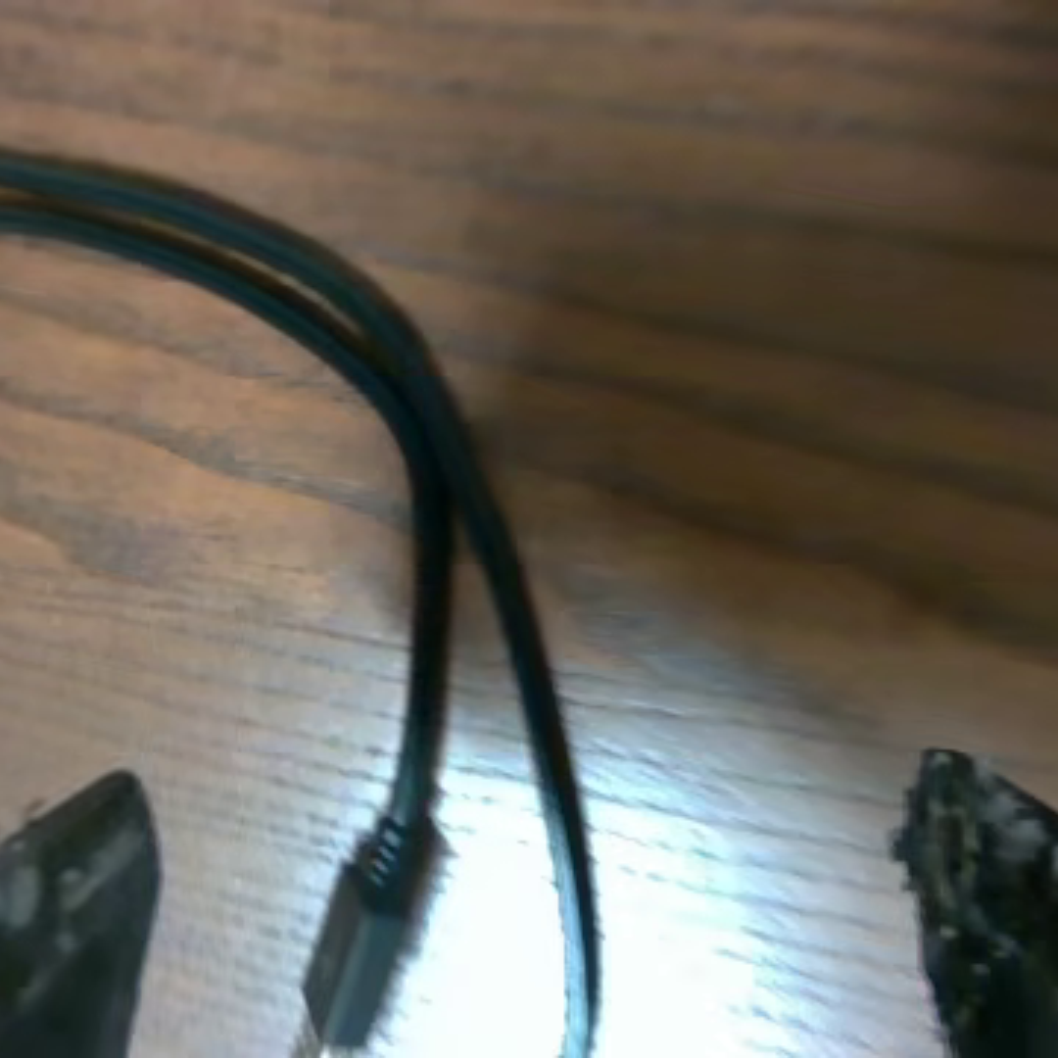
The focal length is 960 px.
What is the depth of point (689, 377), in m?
0.13
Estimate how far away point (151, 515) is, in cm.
14.8
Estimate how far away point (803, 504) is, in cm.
12.5
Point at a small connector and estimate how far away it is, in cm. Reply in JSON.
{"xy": [362, 938], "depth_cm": 13.8}
